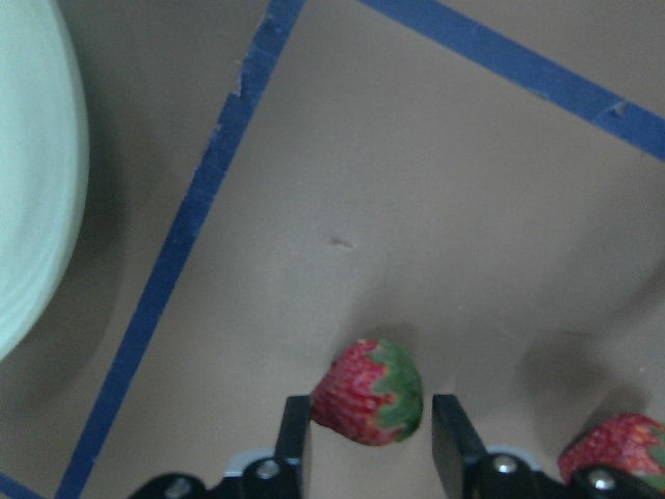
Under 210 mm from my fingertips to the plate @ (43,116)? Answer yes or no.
yes
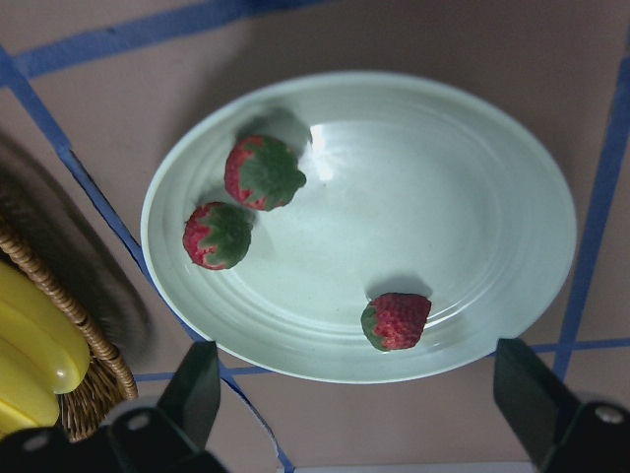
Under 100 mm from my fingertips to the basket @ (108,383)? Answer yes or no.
no
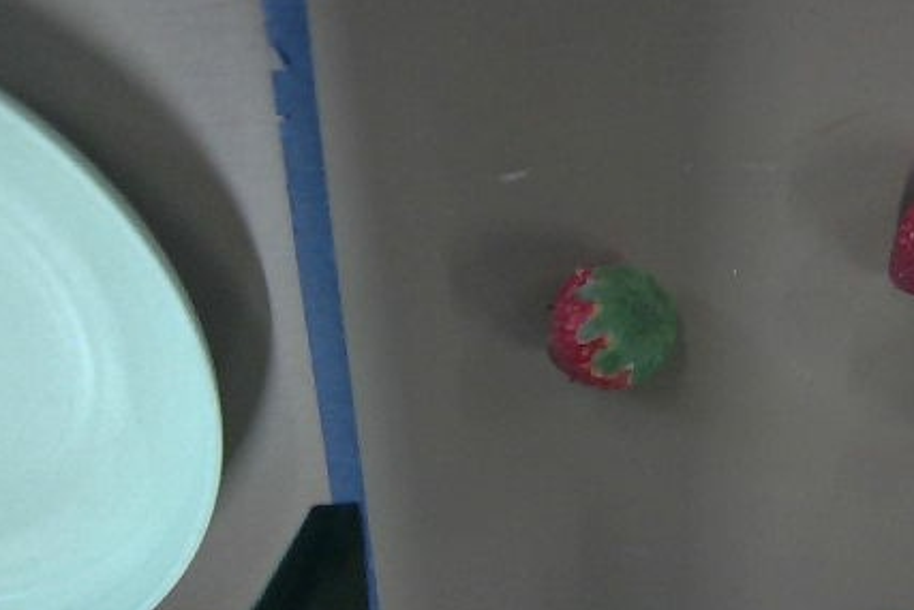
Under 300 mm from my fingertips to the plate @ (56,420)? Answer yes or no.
yes
